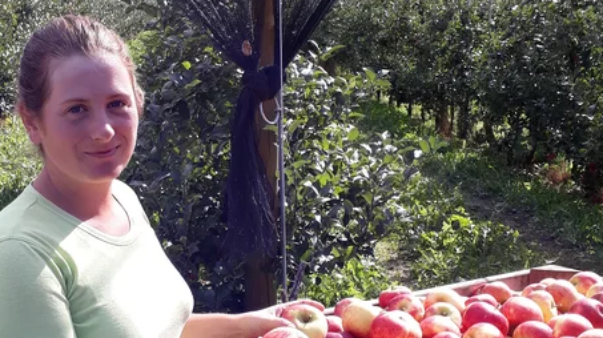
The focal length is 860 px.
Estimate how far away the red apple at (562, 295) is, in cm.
230.9
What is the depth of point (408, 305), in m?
2.189
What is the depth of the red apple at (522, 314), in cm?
217.4
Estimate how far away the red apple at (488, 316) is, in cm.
214.5
